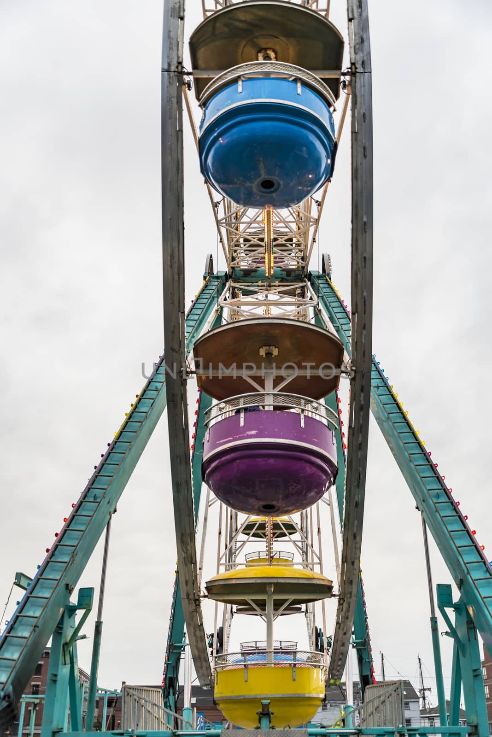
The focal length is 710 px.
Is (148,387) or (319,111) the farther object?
(148,387)

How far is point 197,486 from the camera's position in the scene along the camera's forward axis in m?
22.0

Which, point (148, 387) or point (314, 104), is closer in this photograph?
point (314, 104)

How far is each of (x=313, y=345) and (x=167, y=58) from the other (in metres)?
6.54

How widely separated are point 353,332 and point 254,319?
211 centimetres

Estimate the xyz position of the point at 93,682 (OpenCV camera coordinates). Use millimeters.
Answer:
(-3158, 6522, 14727)

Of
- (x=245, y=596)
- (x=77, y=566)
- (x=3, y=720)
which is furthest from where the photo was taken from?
(x=245, y=596)

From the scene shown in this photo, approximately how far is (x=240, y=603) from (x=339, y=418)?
6508 mm

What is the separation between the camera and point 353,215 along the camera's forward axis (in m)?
12.8

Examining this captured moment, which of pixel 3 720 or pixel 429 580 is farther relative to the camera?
pixel 429 580

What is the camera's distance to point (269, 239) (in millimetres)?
19641

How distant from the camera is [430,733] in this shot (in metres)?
12.1

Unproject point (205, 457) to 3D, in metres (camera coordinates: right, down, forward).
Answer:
(-0.82, 1.81, 14.46)

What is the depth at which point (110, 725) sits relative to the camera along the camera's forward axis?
18828mm

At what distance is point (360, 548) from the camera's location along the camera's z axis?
1606 centimetres

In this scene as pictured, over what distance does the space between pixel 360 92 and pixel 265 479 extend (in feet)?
24.2

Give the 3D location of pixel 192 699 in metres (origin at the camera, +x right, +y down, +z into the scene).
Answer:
(-3.86, 23.85, 51.09)

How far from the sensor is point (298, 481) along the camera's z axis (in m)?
14.1

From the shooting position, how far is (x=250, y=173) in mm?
13680

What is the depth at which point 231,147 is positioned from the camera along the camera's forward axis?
43.3ft

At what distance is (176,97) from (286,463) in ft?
23.4

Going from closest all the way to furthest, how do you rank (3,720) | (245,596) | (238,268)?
(3,720)
(245,596)
(238,268)

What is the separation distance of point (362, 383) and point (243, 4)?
783cm
